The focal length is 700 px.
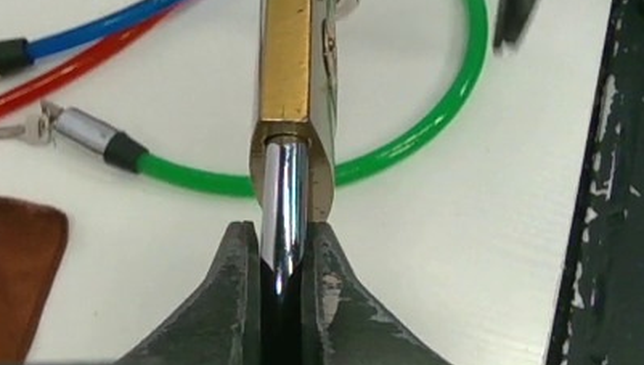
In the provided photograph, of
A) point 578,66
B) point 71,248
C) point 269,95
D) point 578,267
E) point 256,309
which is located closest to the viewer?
point 256,309

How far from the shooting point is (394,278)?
1.213ft

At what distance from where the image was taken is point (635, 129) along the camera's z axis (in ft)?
1.31

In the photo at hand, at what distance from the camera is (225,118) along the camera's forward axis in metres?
0.42

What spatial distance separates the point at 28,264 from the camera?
0.38 m

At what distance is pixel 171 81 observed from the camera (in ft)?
1.45

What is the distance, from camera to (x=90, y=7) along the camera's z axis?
1.565ft

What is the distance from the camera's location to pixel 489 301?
0.36 metres

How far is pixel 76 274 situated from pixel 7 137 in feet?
0.36

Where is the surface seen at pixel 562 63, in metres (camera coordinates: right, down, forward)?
(0.147, -0.073, 0.426)

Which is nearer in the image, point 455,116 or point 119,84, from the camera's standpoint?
point 455,116

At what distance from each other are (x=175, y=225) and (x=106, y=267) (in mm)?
44

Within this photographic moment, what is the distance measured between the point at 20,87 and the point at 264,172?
0.36m

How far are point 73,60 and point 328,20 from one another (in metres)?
0.35

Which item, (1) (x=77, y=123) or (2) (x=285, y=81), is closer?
(2) (x=285, y=81)

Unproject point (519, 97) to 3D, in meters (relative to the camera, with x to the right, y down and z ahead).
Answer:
(0.117, -0.051, 0.417)

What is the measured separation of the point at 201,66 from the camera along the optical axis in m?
0.45

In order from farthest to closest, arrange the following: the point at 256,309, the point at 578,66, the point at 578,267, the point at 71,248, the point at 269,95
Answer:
the point at 578,66 > the point at 71,248 > the point at 578,267 > the point at 269,95 > the point at 256,309

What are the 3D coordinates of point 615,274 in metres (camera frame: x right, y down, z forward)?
(0.149, 0.046, 0.362)

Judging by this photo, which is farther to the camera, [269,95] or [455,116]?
[455,116]

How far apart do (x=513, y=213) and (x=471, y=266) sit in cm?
3.9

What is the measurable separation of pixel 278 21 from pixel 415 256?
262 mm

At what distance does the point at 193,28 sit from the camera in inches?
18.14
